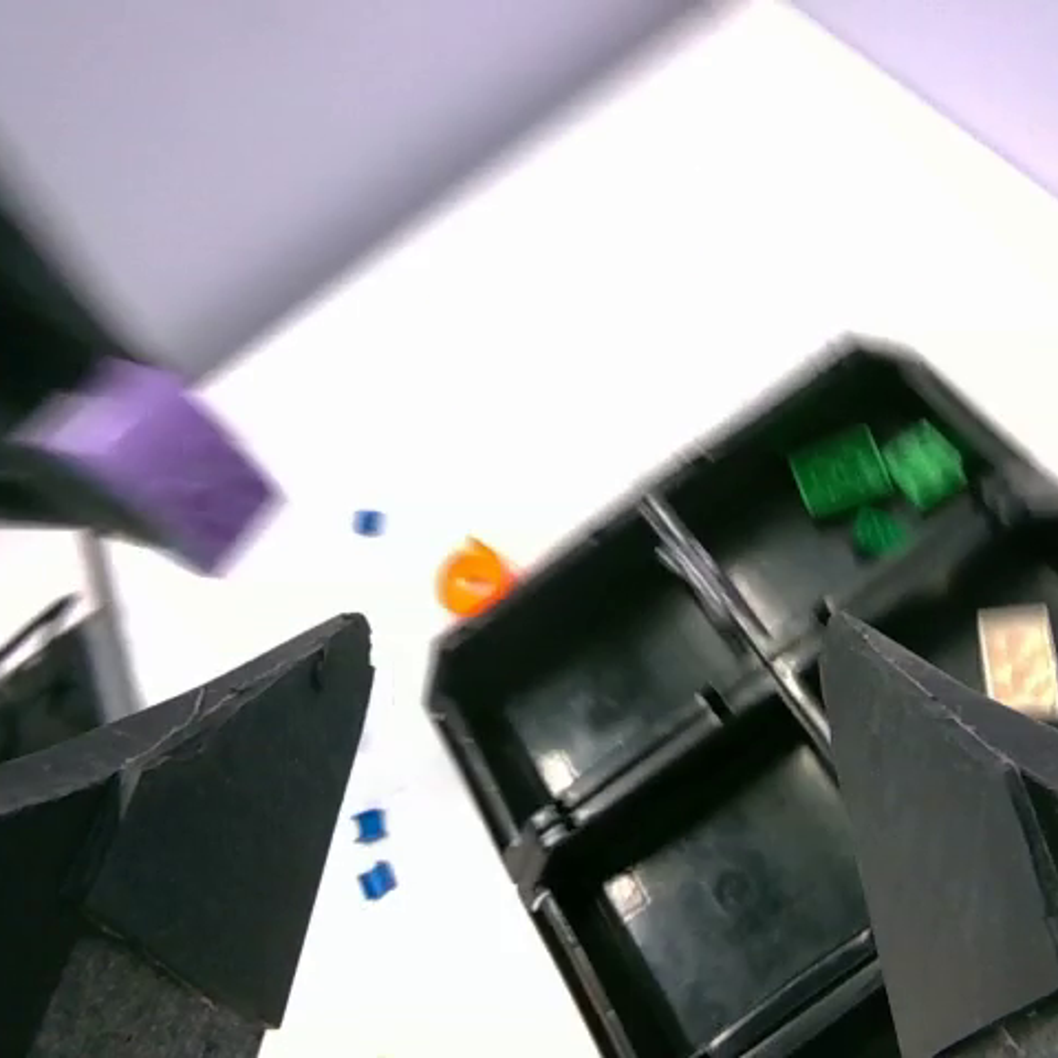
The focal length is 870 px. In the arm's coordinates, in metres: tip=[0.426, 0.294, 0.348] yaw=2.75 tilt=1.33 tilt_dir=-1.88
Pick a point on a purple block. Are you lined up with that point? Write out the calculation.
Purple block: pixel (128, 428)
Where the gripper would land if lowered vertically: (827, 827)
Offset right in the picture: about -0.135 m
Offset up in the picture: about 0.071 m
Picture right, in the arm's axes = (cos(yaw), sin(yaw)) = (cos(2.75), sin(2.75)) = (-0.924, 0.382)
Picture up, in the arm's axes = (-sin(yaw), cos(yaw)) = (-0.382, -0.924)
Move = offset right * picture right + offset up * picture up = -0.135 * (-0.924, 0.382) + 0.071 * (-0.382, -0.924) = (0.098, -0.117) m
Target = tip + move = (0.426, 0.294) + (0.098, -0.117) = (0.524, 0.177) m
Distance to move = sqrt(0.098^2 + (-0.117)^2) = 0.153 m
Lined up (within 0.02 m)? 0.153 >= 0.02, so no
